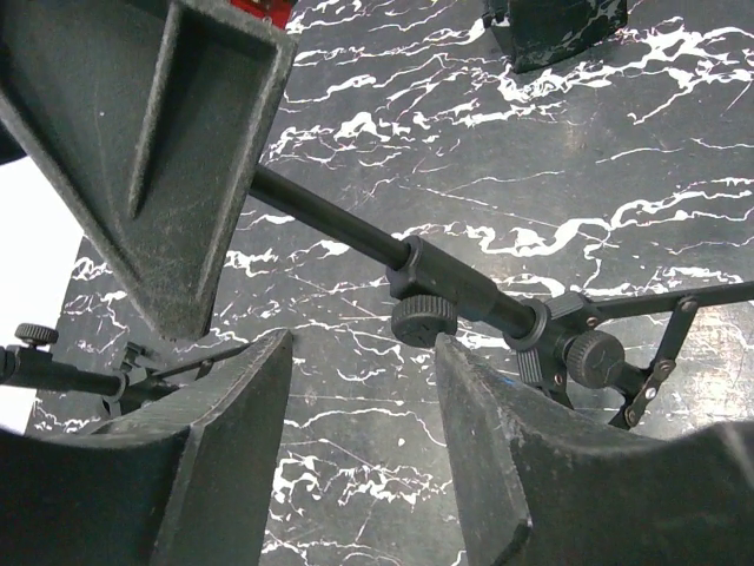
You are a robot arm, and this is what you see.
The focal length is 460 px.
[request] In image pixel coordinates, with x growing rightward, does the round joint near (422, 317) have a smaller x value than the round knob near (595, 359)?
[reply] yes
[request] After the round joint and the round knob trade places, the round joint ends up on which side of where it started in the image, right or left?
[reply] right
